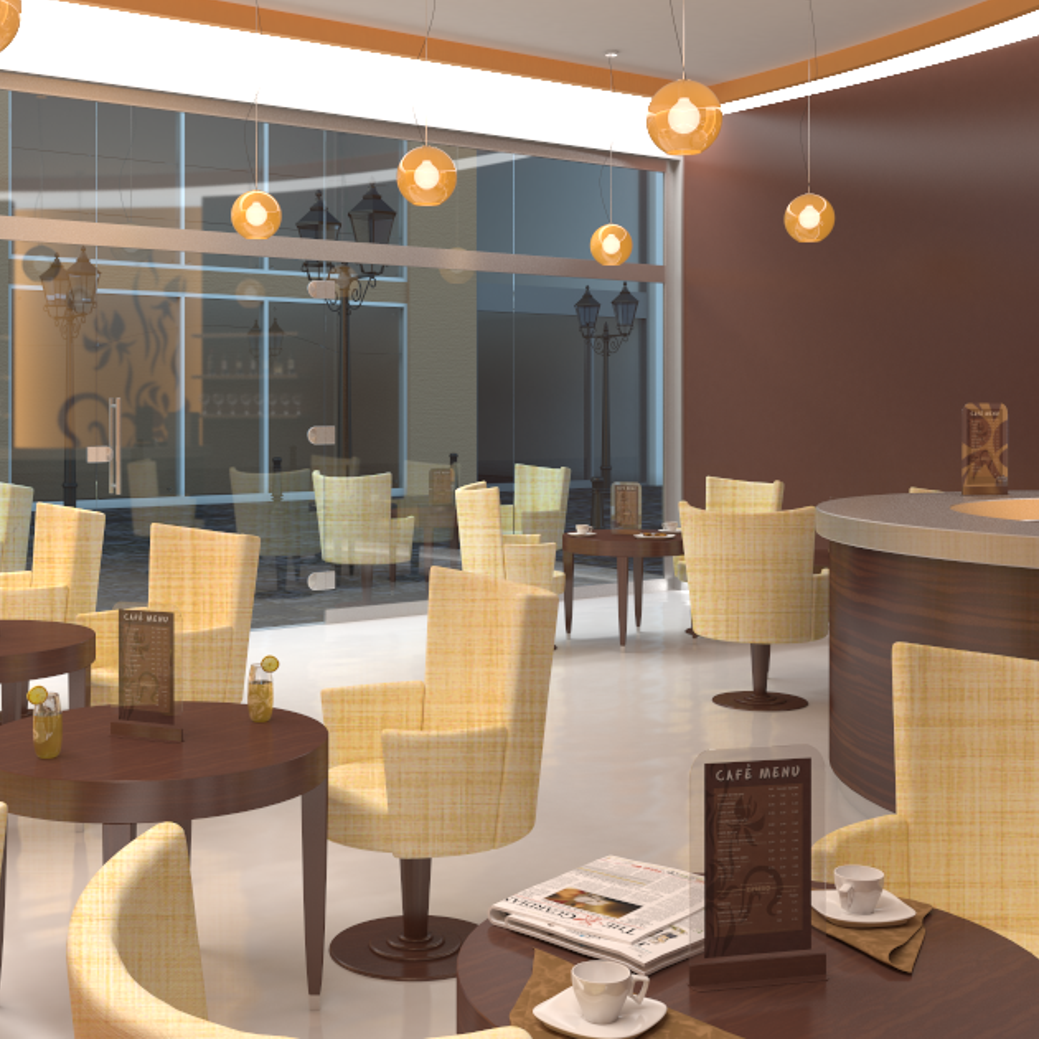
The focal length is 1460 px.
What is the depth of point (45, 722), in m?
3.397
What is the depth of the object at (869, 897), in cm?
235.2
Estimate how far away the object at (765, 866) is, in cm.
209.8
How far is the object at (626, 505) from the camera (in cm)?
935.5
